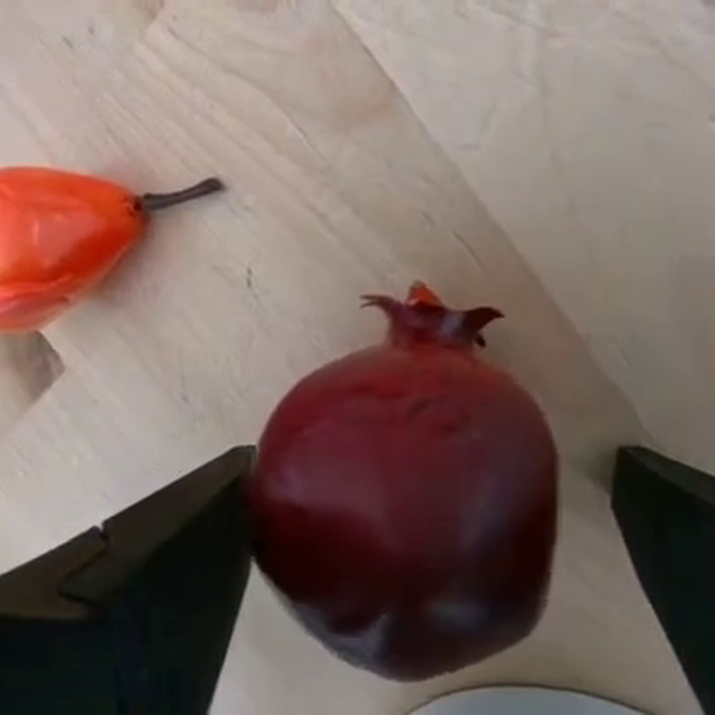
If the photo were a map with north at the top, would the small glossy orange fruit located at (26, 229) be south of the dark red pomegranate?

No.

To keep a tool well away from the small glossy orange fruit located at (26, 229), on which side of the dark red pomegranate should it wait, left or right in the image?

Right.

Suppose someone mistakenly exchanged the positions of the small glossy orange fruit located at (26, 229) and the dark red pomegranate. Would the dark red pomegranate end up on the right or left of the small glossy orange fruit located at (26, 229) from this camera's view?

Left.

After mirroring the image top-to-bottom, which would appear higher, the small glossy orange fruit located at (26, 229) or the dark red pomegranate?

The dark red pomegranate.

